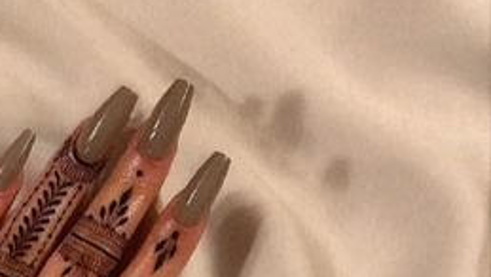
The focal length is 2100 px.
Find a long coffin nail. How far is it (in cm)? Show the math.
Position in the image: (165, 120)
Opposite edges: (146, 156), (186, 80)
Size in the image = √((186 - 146)² + (156 - 80)²) = 86 px
Physical size ≈ 2.9 cm
Distance from the camera = focal length × physical size / size in the image = 2100 × 2.9 / 86 = 70.8 cm
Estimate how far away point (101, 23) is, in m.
0.74
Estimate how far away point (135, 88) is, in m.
0.74
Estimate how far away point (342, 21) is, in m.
0.73
